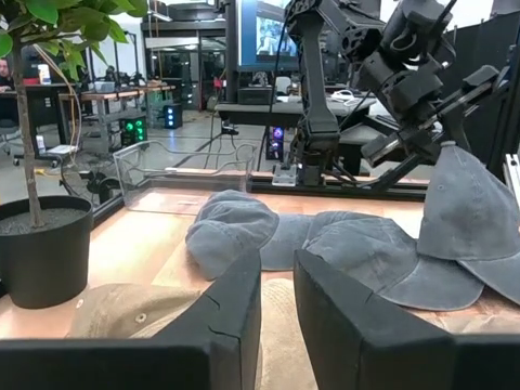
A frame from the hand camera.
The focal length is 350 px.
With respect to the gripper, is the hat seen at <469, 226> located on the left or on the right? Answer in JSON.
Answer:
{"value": "right"}
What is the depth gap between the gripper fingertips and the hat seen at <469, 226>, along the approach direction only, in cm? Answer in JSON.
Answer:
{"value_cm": 26.2}
